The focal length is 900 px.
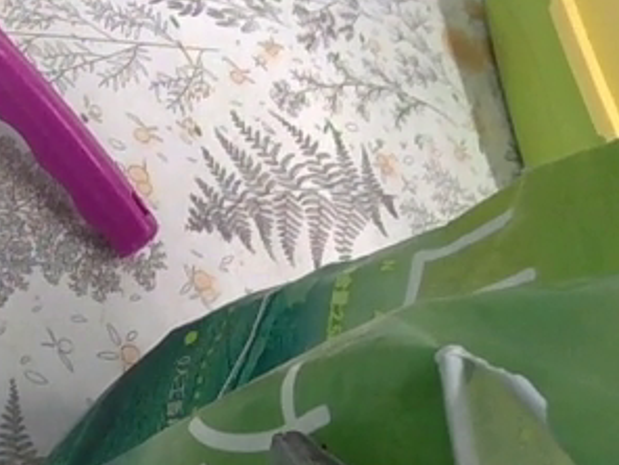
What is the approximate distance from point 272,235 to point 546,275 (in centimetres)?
33.8

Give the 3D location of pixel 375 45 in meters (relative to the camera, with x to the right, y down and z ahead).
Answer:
(0.039, -0.120, 0.623)

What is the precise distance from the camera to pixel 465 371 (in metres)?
0.12

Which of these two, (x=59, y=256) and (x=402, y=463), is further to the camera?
(x=59, y=256)

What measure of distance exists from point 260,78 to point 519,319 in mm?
418

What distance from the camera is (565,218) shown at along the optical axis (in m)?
0.14

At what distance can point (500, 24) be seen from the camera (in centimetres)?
70.0

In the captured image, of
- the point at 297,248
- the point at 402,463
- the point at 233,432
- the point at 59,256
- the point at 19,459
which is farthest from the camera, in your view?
the point at 297,248

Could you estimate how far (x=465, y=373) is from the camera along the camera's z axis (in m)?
0.12

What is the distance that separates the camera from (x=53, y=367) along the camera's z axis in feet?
1.16

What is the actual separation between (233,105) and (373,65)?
137 millimetres

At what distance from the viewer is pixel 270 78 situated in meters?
0.54

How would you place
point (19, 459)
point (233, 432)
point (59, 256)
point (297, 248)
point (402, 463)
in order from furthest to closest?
point (297, 248), point (59, 256), point (19, 459), point (233, 432), point (402, 463)

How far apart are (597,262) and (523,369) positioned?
0.076 ft

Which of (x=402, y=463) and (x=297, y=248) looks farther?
(x=297, y=248)

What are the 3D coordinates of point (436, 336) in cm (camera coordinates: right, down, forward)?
(1.7, 1.5, 13.2)

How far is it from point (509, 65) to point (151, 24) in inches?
11.64

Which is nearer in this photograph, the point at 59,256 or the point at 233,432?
the point at 233,432

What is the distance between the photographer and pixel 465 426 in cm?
12.3

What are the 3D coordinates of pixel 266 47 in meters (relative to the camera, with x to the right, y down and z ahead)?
(-0.028, -0.107, 0.547)

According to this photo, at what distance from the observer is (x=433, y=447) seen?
0.416 ft

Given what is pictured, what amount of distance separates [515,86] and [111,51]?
0.32 metres

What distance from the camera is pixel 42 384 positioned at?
0.35 m
